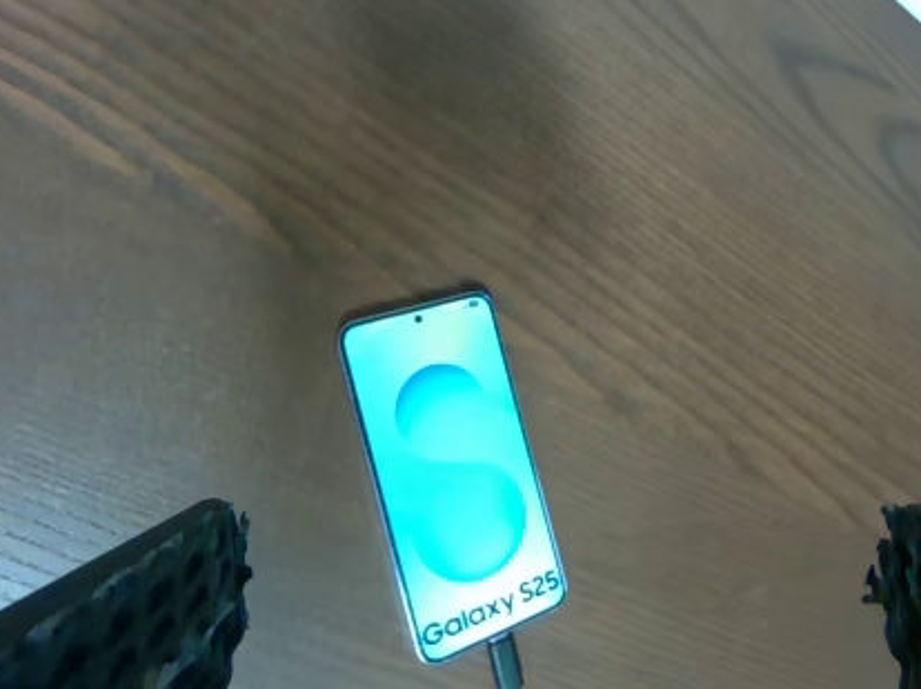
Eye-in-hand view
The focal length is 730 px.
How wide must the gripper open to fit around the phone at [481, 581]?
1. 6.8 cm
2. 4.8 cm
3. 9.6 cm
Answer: 1
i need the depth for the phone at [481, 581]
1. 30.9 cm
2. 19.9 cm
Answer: 1
